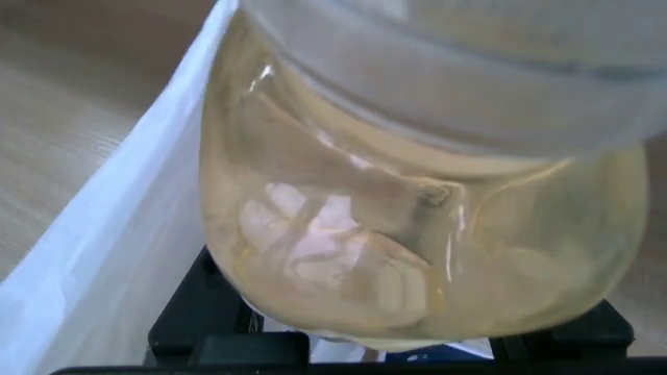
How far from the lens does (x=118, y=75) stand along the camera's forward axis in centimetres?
44.0

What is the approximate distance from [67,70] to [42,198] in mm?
208

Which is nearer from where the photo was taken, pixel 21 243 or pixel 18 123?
pixel 21 243

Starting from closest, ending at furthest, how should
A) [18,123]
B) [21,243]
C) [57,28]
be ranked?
[21,243] → [18,123] → [57,28]

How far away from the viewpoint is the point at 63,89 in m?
0.44

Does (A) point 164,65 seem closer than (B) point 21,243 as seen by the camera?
No

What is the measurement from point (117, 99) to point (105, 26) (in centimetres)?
17.5

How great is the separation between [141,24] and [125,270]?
0.43 meters

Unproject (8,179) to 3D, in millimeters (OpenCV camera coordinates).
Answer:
(-358, -7, 371)

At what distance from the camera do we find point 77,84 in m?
0.44

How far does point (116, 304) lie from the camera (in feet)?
0.74

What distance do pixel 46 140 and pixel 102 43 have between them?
0.572 feet

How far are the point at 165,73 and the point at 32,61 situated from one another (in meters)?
0.22

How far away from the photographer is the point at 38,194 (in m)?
0.36

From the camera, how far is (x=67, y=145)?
0.39 metres

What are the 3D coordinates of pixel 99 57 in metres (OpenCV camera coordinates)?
(-0.322, -0.177, 0.464)

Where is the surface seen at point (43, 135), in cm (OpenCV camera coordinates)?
(-34.4, -5.9, 39.9)

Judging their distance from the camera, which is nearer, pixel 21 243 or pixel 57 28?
pixel 21 243

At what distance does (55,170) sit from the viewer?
370mm

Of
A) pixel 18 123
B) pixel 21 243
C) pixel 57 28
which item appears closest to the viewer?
pixel 21 243

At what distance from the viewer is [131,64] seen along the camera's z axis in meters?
0.45

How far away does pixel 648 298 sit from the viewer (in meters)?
0.25

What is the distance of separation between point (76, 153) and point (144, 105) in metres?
0.09
